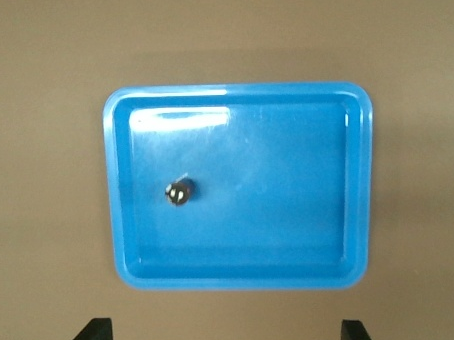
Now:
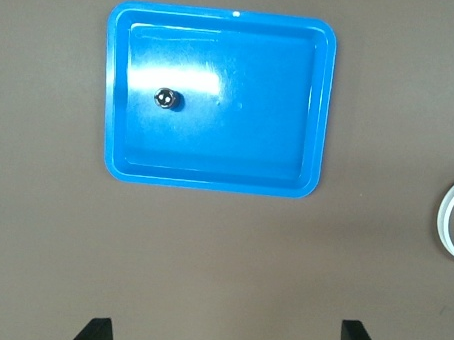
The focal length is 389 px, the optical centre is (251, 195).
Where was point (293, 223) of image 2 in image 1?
[339, 312]
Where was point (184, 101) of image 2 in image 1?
[199, 190]
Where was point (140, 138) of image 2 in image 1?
[153, 236]
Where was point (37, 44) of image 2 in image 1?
[27, 144]
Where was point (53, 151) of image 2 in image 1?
[57, 260]
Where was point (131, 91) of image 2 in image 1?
[137, 184]
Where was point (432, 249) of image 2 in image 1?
out of view
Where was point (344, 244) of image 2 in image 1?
[402, 330]
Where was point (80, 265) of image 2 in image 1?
out of view
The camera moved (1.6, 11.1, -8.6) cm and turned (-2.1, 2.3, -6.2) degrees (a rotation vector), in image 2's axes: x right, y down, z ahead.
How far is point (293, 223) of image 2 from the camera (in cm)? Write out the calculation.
In image 1: (339, 312)
Lens distortion: small
Corrected for the turn = (339, 312) rotated by (2.1, -2.3, 6.2) degrees = (310, 304)
Parallax in y = 304 − 223 = 81 px
Pixels from centre = 304 − 195 = 109 px
Depth = (focal length × move down − pixels from centre × move ahead) ÷ parallax = (389 × 11.1 − 109 × (-8.6)) ÷ 81 = (4317.9 − (-937.4)) ÷ 81 = 5255.3 ÷ 81 = 64.9 cm
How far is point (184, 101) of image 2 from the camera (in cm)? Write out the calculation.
In image 1: (199, 190)
Lens distortion: small
Corrected for the turn = (199, 190) rotated by (2.1, -2.3, 6.2) degrees = (185, 169)
Parallax in y = 169 − 101 = 68 px
Pixels from centre = 169 − 195 = -26 px
Depth = (focal length × move down − pixels from centre × move ahead) ÷ parallax = (389 × 11.1 − (-26) × (-8.6)) ÷ 68 = (4317.9 − 223.6) ÷ 68 = 4094.3 ÷ 68 = 60.2 cm
